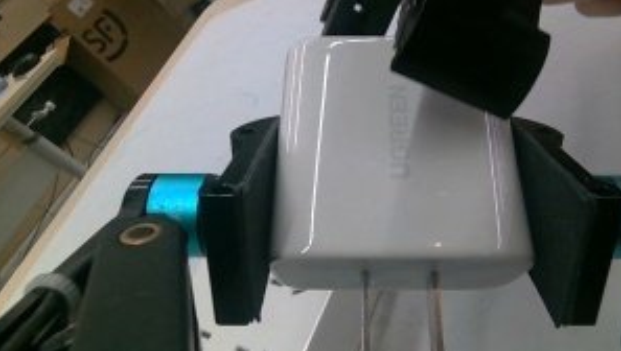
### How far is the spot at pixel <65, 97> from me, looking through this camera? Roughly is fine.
Around 249 centimetres.

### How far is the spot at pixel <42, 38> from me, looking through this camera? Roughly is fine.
Around 227 centimetres.

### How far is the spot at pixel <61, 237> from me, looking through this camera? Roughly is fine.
Around 43 centimetres.

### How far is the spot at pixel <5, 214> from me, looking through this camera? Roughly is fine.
Around 170 centimetres.

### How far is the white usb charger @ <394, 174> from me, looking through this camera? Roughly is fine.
Around 9 centimetres.

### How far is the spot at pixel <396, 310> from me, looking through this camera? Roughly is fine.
Around 19 centimetres.

